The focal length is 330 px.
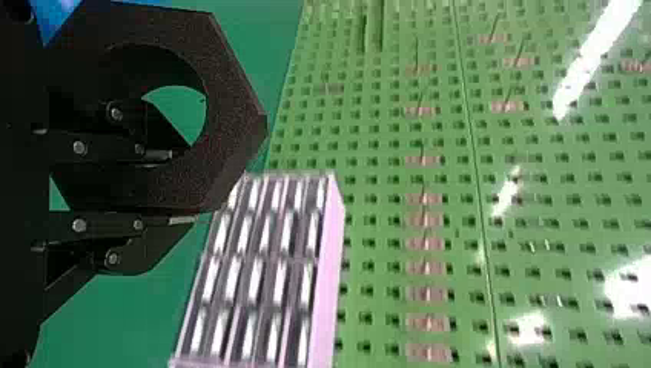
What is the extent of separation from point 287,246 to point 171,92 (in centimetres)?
30.1

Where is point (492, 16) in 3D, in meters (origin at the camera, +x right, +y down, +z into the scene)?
(0.479, -0.497, 0.953)

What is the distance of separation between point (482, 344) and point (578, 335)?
0.497 feet

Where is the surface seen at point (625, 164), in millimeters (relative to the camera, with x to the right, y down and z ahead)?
(602, -45, 661)

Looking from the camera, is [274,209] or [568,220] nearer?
[274,209]

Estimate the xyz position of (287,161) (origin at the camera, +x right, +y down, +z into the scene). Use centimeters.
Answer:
(-9.8, -6.4, 83.6)

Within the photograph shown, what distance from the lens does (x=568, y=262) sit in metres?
0.593

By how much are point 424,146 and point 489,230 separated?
0.240 m

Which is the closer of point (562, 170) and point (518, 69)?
point (562, 170)

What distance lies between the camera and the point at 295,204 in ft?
1.904

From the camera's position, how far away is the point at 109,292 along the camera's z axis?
1.345 ft

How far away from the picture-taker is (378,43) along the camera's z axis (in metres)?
0.992

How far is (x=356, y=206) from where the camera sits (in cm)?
73.4

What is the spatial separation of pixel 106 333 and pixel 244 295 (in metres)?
0.181

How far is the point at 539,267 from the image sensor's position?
59.8 centimetres

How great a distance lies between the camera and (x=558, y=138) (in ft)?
2.365

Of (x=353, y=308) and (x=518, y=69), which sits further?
(x=518, y=69)

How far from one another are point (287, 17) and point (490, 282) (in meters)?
0.915

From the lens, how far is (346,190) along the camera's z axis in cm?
75.9

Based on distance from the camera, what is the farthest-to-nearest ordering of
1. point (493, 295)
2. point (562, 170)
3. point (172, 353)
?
point (562, 170) > point (493, 295) > point (172, 353)

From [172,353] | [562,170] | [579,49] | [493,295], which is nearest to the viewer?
[172,353]

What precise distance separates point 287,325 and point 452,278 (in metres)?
0.325

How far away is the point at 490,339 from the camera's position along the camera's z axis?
55.7cm
